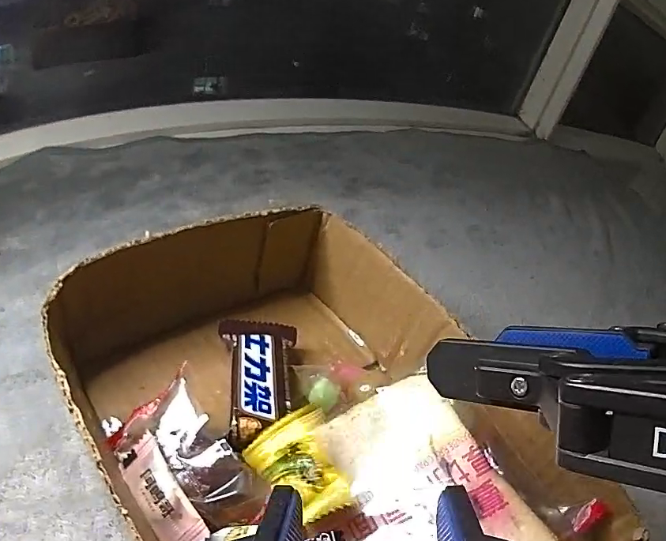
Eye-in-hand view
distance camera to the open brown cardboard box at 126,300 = 23.4 cm
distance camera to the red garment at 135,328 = no red garment visible
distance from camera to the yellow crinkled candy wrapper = 17.0 cm
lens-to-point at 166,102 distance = 47.3 cm
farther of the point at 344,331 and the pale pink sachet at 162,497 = the point at 344,331
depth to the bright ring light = not visible
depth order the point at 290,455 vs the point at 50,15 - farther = the point at 50,15
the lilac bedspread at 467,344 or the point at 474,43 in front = no lilac bedspread in this image
